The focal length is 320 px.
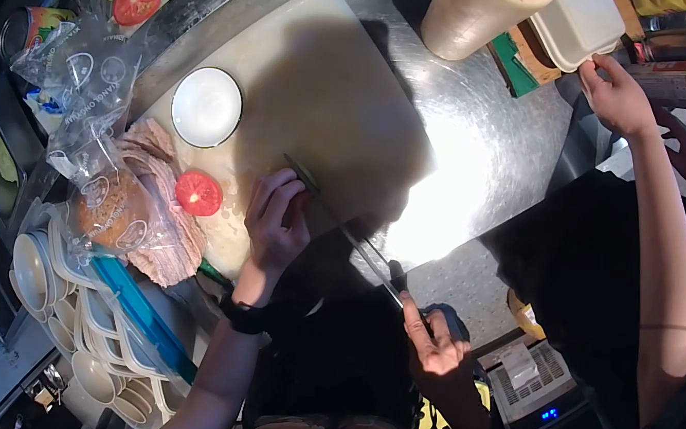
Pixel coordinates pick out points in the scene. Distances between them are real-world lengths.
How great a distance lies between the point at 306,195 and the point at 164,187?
0.602 ft

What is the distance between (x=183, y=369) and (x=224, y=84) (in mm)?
392

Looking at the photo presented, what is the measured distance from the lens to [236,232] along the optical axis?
1.339 ft

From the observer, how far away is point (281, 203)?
325mm

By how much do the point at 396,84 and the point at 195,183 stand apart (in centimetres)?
27.8

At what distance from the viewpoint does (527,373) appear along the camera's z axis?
3.578 ft

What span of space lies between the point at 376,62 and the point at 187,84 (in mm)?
232

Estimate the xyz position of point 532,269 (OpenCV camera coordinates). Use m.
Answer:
(0.380, 0.106, 0.540)

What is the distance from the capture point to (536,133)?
0.357m

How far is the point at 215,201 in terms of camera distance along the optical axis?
0.380 meters

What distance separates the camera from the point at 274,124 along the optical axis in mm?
356

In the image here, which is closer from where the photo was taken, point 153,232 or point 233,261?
point 153,232

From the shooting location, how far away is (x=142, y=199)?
1.028 feet

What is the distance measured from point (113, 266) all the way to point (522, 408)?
1.449 meters

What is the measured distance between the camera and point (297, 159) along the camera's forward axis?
0.366m

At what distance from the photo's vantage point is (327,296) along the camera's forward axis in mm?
475

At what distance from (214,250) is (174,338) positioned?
0.142 m

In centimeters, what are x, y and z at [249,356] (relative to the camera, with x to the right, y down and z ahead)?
(-11.9, 18.4, 36.6)

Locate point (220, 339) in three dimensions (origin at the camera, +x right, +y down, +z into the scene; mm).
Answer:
(-153, 157, 352)

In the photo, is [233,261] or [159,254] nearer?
[159,254]

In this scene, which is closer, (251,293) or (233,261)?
(251,293)
